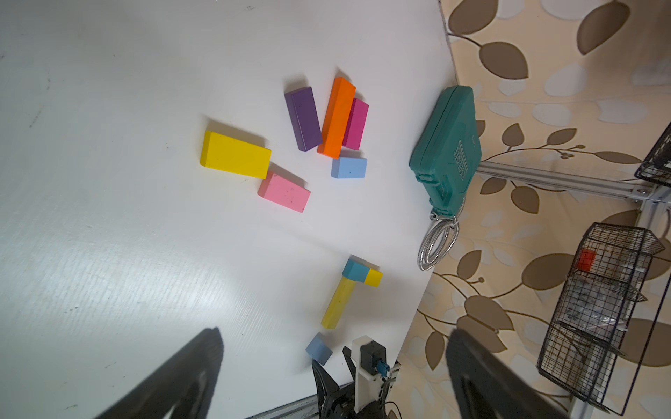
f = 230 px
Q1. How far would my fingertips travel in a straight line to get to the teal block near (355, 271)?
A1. approx. 32.9 cm

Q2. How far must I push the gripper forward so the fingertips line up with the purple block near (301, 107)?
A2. approx. 21.2 cm

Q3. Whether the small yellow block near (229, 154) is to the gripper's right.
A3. no

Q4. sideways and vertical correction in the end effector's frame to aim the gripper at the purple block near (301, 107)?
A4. 3.6 cm left, 6.5 cm up

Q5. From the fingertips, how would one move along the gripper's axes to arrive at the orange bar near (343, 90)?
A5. 1.1 cm right, 7.9 cm up, 25.6 cm forward

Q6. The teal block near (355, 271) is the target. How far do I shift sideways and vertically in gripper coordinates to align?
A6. 3.6 cm right, 19.4 cm down

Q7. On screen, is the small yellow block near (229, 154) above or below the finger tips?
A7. above

